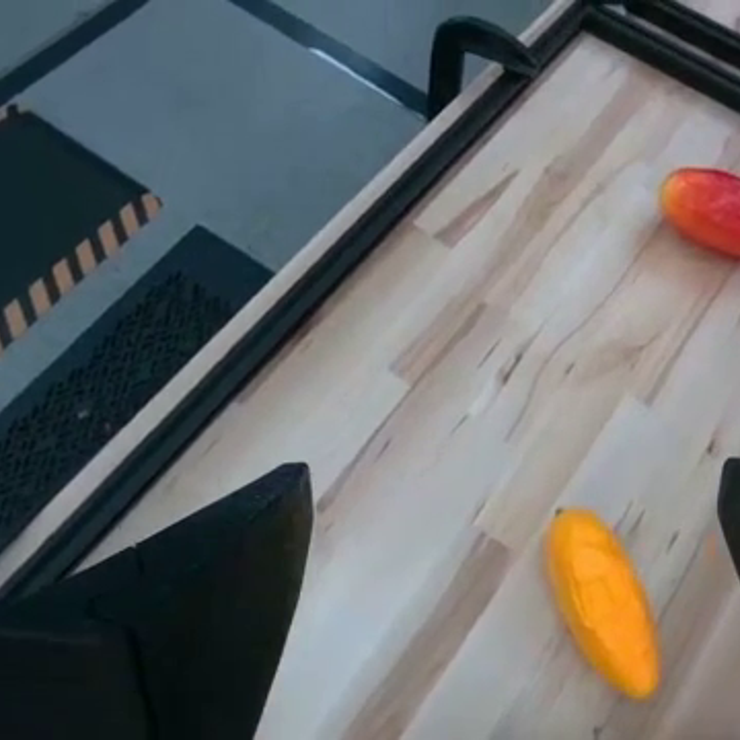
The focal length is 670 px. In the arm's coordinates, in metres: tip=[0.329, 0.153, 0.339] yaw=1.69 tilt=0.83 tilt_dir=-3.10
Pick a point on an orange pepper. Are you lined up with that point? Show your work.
Orange pepper: pixel (601, 603)
Going straight down, the gripper lands at: (423, 659)
Error right in the image ≈ 0.103 m
Error up in the image ≈ 0.028 m
Image right, in the arm's axes = (cos(yaw), sin(yaw)) = (cos(1.69), sin(1.69)) = (-0.119, 0.993)
Image up, in the arm's axes = (-sin(yaw), cos(yaw)) = (-0.993, -0.119)
Move = error right × image right + error up × image up = 0.103 × (-0.119, 0.993) + 0.028 × (-0.993, -0.119) = (-0.040, 0.099) m
Target = tip + move = (0.329, 0.153) + (-0.040, 0.099) = (0.289, 0.252) m
Length of the move = √((-0.040)² + 0.099²) = 0.107 m
Lined up (within 0.02 m)? 0.107 ≥ 0.02, so no
